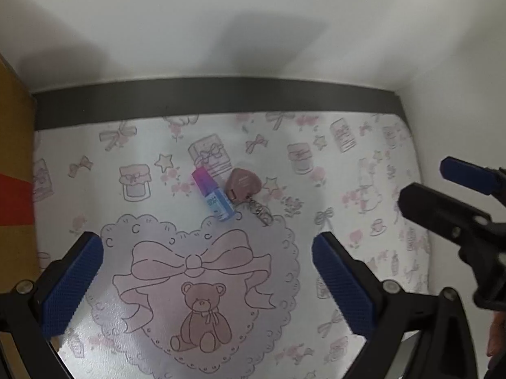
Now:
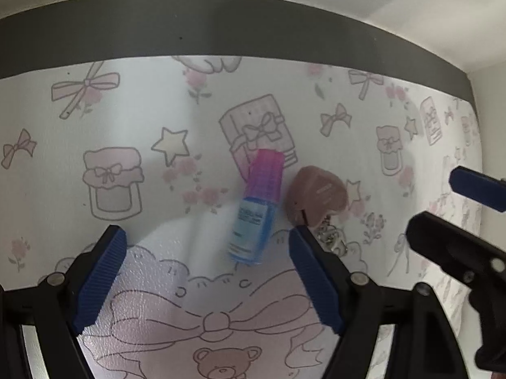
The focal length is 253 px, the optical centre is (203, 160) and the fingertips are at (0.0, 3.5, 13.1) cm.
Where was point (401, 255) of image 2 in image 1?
[324, 226]
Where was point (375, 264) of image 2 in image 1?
[300, 232]
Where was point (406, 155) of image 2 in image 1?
[316, 160]
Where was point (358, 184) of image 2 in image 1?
[275, 179]
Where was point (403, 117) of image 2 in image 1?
[312, 136]
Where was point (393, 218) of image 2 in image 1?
[309, 201]
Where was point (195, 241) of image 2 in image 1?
[178, 211]
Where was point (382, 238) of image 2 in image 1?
[302, 214]
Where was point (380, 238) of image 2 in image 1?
[300, 214]
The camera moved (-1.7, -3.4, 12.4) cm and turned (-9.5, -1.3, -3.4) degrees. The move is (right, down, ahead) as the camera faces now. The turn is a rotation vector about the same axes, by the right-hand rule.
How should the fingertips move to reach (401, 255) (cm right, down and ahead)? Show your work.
In image 1: (324, 226)
Lens distortion: too large to triangulate
Depth ≈ 14.1 cm
Right of the camera ≈ 15.5 cm
Down from the camera ≈ 7.5 cm
Offset = (right, down, depth) - fingertips = (15.5, 7.5, 14.1) - (0.0, 3.5, 13.1) = (15.5, 4.0, 1.0) cm
Between the fingers? no
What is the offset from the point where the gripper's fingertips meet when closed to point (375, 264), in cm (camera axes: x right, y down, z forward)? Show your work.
In image 1: (300, 232)
Lens distortion: too large to triangulate
Depth ≈ 13.7 cm
Right of the camera ≈ 12.3 cm
Down from the camera ≈ 7.5 cm
Offset = (right, down, depth) - fingertips = (12.3, 7.5, 13.7) - (0.0, 3.5, 13.1) = (12.3, 4.0, 0.6) cm
Between the fingers? no
